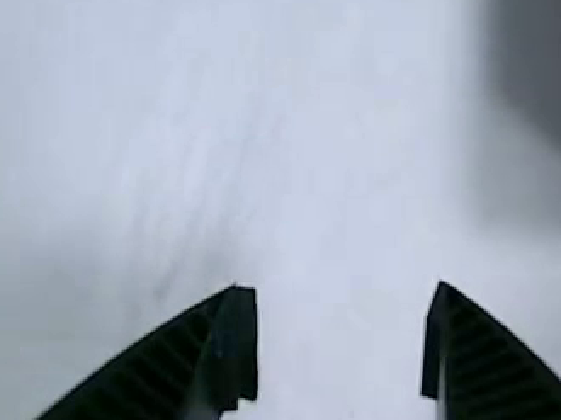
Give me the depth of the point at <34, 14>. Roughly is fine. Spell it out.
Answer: twenty-five centimetres
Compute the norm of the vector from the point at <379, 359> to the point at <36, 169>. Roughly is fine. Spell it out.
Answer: eleven centimetres
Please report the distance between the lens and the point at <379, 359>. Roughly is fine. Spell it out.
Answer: twenty centimetres
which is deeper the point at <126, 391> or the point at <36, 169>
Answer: the point at <36, 169>
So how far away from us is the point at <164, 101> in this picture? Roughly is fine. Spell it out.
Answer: twenty-four centimetres
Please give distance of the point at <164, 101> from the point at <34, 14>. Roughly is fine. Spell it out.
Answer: six centimetres
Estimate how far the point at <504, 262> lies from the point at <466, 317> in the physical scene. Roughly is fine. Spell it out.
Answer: nine centimetres
